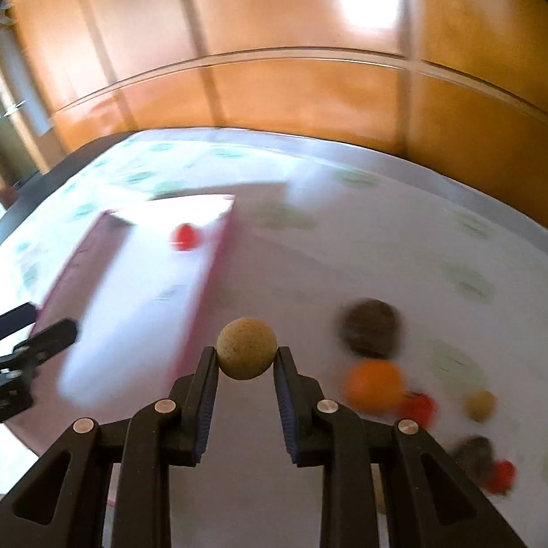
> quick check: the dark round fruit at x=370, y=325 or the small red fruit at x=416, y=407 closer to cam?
the small red fruit
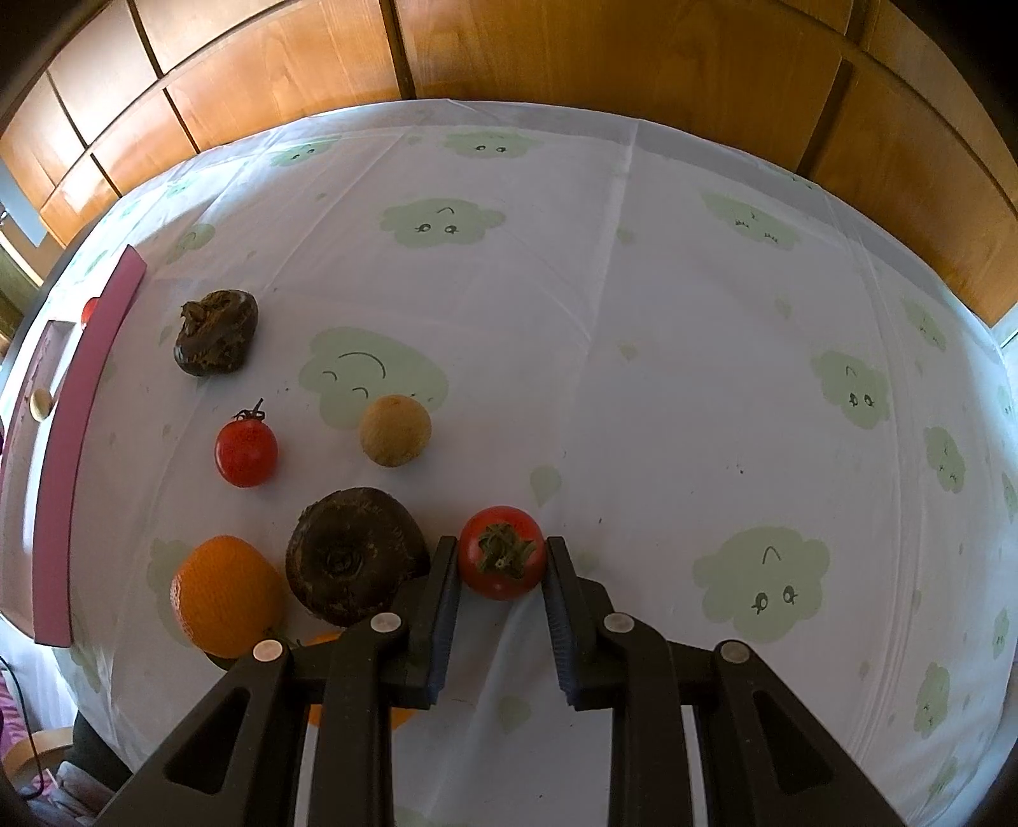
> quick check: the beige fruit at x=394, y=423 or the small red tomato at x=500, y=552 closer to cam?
the small red tomato
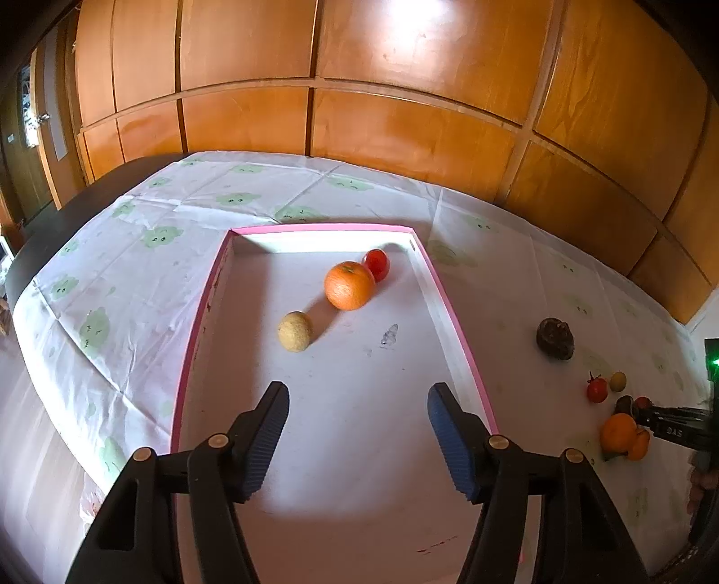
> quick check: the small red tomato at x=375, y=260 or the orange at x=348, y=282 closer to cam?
the orange
